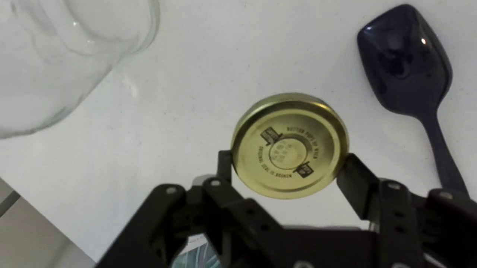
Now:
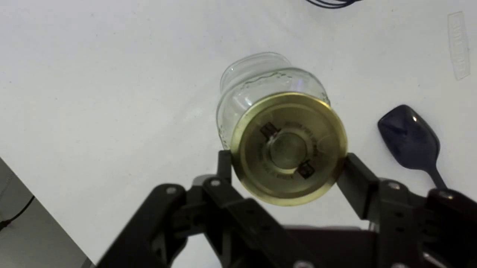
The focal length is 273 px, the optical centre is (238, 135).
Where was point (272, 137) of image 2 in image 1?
moved
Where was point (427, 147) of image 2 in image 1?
[430, 83]
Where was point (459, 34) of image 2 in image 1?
out of view
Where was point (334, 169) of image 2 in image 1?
moved
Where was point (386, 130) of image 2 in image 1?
[371, 50]
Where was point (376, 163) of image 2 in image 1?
[348, 100]
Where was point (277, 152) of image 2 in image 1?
moved
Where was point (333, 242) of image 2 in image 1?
on the gripper
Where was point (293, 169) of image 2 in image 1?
moved
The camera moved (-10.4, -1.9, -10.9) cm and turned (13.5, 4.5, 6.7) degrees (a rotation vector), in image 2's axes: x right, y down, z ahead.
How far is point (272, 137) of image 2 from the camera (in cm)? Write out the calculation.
Same point in image 1: it moved, so can't triangulate
Estimated depth: about 14.9 cm
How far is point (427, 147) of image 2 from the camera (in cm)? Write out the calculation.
Same point in image 1: (430, 83)
Lens distortion: small
With the camera's turn undone = (430, 83) rotated by (-13.5, -4.5, -6.7) degrees = (392, 130)
Shift in x = 392 - 427 = -35 px
Pixels from centre = 392 - 238 = 154 px
Depth = (focal length * move right - pixels from centre * move ahead) / shift = (273 * (-10.4) - 154 * (-10.9)) / (-35) = (-2839.2 - (-1678.6)) / (-35) = -1160.6 / (-35) = 33.2 cm
